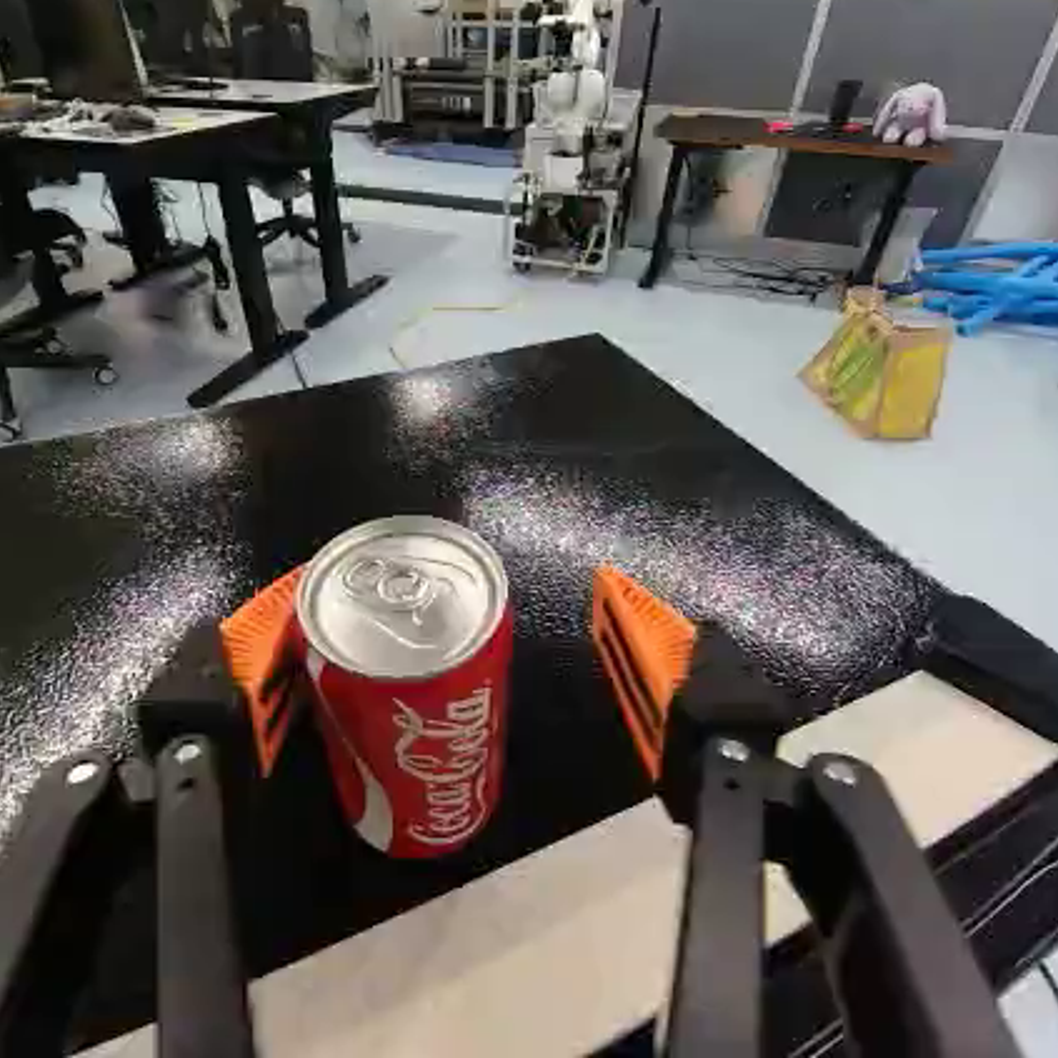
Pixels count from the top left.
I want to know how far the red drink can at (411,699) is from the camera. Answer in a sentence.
The red drink can at (411,699) lies at roughly 14.1 centimeters from the camera.

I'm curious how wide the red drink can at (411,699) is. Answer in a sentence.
A grasp on the red drink can at (411,699) requires a jaw opening of about 5.0 centimeters.

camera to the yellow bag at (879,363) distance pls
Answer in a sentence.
The camera sees the yellow bag at (879,363) at a depth of 180.4 centimeters.

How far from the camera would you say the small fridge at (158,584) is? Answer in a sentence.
In camera coordinates, the small fridge at (158,584) has a depth of 29.8 centimeters.

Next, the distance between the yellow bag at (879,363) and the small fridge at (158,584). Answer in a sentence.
Taking depth into account, the yellow bag at (879,363) and the small fridge at (158,584) are 212.0 centimeters apart.

